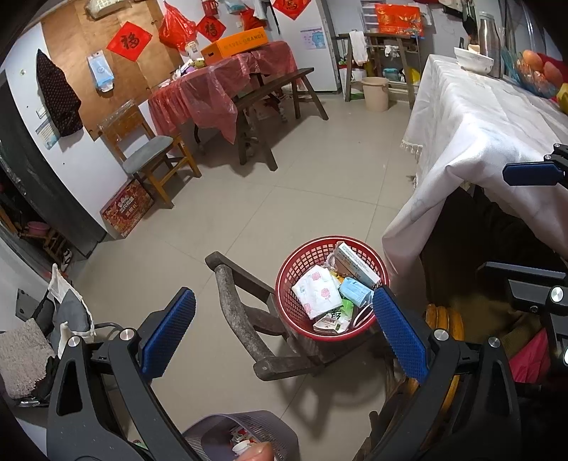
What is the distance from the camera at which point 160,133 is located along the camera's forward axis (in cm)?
150.4

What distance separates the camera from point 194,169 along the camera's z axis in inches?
61.91

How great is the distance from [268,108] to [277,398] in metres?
2.28

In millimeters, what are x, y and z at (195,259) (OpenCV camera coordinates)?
(-476, 169, 1092)

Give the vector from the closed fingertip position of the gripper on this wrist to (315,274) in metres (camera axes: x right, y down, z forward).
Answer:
(0.061, 0.059, 0.295)

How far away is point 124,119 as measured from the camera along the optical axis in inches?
47.34

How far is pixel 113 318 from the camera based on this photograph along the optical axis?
0.95 m

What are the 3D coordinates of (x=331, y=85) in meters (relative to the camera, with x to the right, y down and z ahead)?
(0.528, -1.616, 2.076)

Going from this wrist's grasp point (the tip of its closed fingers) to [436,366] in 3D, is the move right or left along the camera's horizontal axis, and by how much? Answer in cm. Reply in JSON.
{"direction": "right", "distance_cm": 4.9}

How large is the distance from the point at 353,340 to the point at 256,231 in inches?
29.96

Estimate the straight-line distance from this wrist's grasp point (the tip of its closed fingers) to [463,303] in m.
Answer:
0.22

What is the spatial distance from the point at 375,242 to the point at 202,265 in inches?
32.96

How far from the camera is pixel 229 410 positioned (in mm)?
576

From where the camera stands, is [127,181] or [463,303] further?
[127,181]

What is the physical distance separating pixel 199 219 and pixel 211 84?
818 millimetres

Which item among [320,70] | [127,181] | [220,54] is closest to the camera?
[220,54]

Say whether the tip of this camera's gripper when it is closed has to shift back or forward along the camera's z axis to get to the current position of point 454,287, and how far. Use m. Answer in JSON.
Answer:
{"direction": "forward", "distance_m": 0.069}

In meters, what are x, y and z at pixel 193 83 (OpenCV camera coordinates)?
(-0.550, -0.863, 1.019)

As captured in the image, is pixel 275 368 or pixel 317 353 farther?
pixel 317 353

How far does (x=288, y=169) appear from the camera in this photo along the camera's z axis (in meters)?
1.37

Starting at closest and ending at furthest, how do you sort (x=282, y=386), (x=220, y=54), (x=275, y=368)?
(x=275, y=368)
(x=282, y=386)
(x=220, y=54)

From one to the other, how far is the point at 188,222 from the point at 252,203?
44.6cm

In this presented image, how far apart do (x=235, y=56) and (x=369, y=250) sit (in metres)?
1.33

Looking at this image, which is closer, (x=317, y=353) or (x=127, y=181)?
(x=317, y=353)

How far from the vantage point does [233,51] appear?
1.00 meters

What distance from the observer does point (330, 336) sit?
12.52 inches

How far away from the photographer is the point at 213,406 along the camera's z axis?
589 mm
